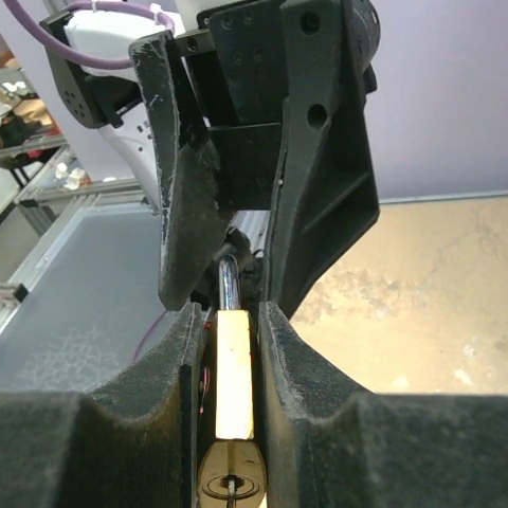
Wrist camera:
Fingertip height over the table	16.0 in
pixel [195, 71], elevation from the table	17.3 in
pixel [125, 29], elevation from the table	16.9 in
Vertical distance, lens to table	20.1 in
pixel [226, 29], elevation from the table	18.1 in
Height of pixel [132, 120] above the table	12.9 in
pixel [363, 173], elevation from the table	15.5 in
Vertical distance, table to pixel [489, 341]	0.0 in
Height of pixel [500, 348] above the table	0.0 in
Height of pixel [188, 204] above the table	15.8 in
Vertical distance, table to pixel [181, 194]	16.0 in
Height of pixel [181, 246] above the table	15.3 in
